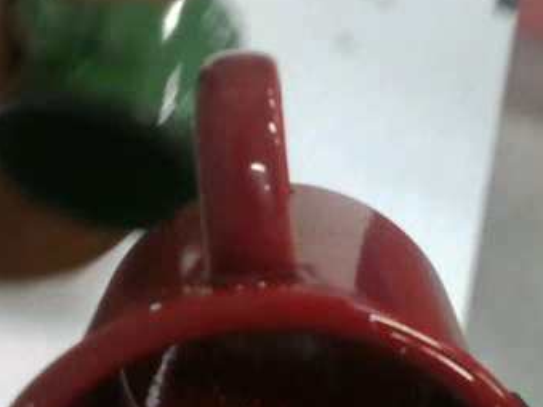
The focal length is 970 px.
Query: The spot at 186,52 farther than the spot at 162,330 by (mm)?
Result: 225 mm.
Query: Can you tell how far the spot at 172,104 is from the camera (mm)?
Result: 337 mm.
Query: Range to the spot at 388,143 (mm)?
Result: 504 mm.
